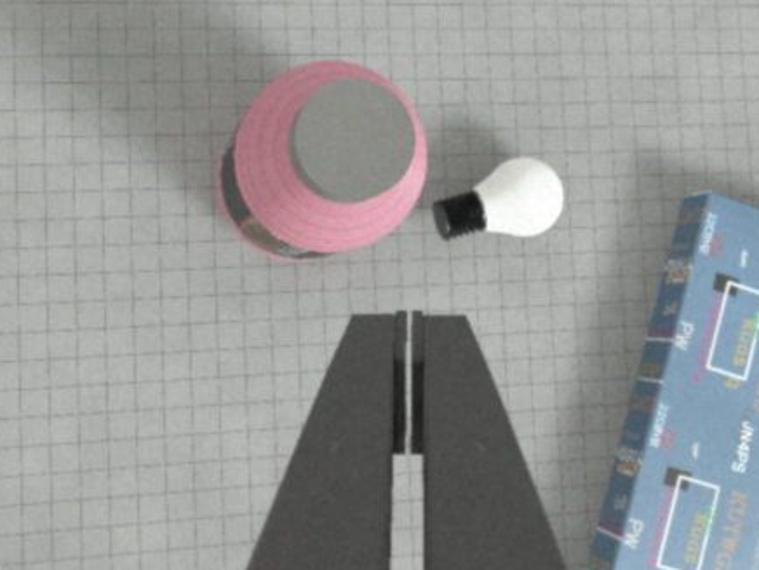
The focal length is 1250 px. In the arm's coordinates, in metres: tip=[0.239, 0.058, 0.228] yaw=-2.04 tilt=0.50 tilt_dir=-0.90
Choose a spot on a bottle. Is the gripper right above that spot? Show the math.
Bottle: at (322, 162)
Where the gripper would land: (254, 330)
Gap right in the picture ~ 0.004 m
Gap up in the picture ~ 0.043 m
Picture right, in the arm's axes = (cos(yaw), sin(yaw)) = (cos(-2.04), sin(-2.04)) = (-0.452, -0.892)
Picture up, in the arm's axes = (-sin(yaw), cos(yaw)) = (0.892, -0.452)
Move = gap right * picture right + gap up * picture up = 0.004 * (-0.452, -0.892) + 0.043 * (0.892, -0.452) = (0.037, -0.023) m
Target = tip + move = (0.239, 0.058) + (0.037, -0.023) = (0.276, 0.035) m
Distance to move = sqrt(0.037**2 + (-0.023)**2) = 0.044 m
Lined up (within 0.02 m)? 0.044 >= 0.02, so no
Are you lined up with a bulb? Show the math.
Bulb: at (503, 203)
Where the gripper would land: (254, 330)
Gap right in the picture ~ 0.076 m
Gap up in the picture ~ 0.042 m
Picture right, in the arm's axes = (cos(yaw), sin(yaw)) = (cos(-2.04), sin(-2.04)) = (-0.452, -0.892)
Picture up, in the arm's axes = (-sin(yaw), cos(yaw)) = (0.892, -0.452)
Move = gap right * picture right + gap up * picture up = 0.076 * (-0.452, -0.892) + 0.042 * (0.892, -0.452) = (0.003, -0.087) m
Target = tip + move = (0.239, 0.058) + (0.003, -0.087) = (0.242, -0.029) m
Distance to move = sqrt(0.003**2 + (-0.087)**2) = 0.087 m
Lined up (within 0.02 m)? 0.087 >= 0.02, so no
